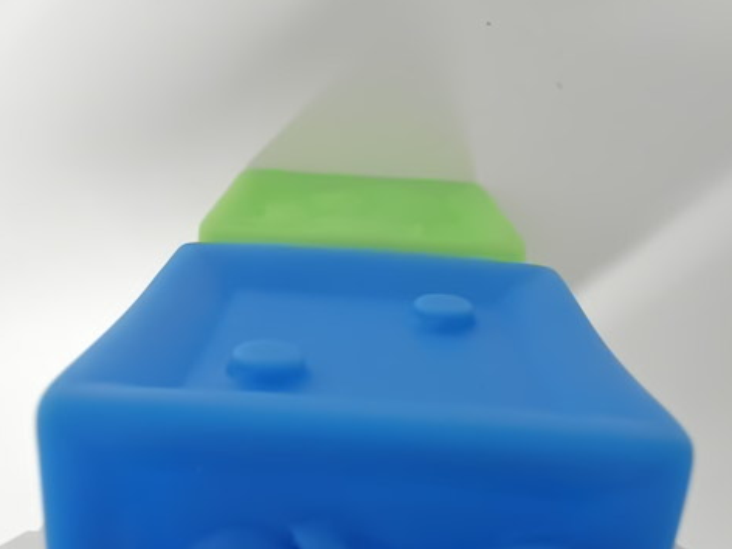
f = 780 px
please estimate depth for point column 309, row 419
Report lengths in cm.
6.9cm or so.
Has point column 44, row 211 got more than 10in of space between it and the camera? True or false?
false
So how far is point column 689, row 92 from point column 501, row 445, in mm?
Estimated: 128mm.
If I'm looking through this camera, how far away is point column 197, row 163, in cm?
Around 17.6cm.
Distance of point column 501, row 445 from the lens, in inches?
That's 2.8in.
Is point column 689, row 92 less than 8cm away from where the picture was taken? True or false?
false
